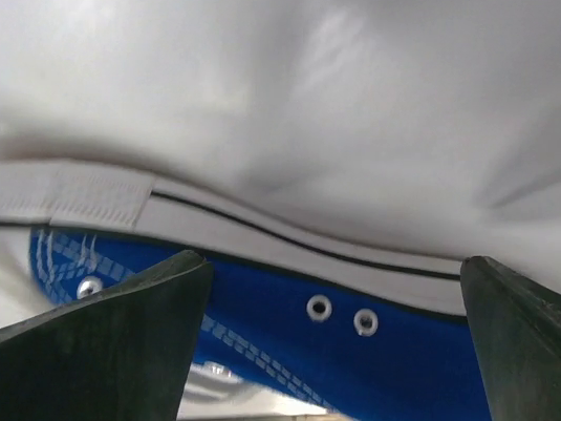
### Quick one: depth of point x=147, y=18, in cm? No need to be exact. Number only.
13

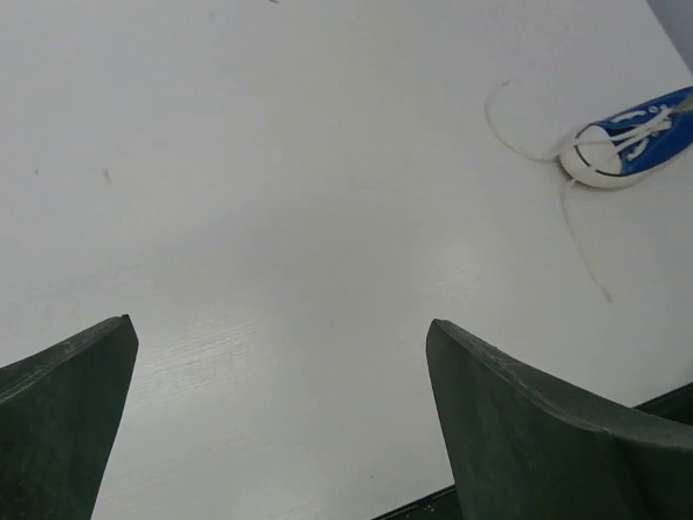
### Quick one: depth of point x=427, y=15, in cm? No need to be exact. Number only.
70

